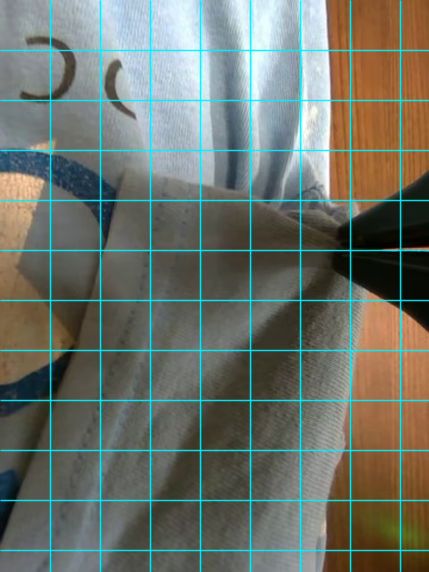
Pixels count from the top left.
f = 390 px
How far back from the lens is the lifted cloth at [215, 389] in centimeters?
Around 11.5 centimetres

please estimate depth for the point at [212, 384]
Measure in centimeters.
Around 11.4 centimetres

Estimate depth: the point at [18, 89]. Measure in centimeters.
Around 7.8 centimetres

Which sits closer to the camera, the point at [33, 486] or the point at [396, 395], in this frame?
The point at [33, 486]

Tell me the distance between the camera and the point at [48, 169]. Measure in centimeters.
Around 8.3 centimetres

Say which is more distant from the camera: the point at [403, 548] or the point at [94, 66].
The point at [403, 548]

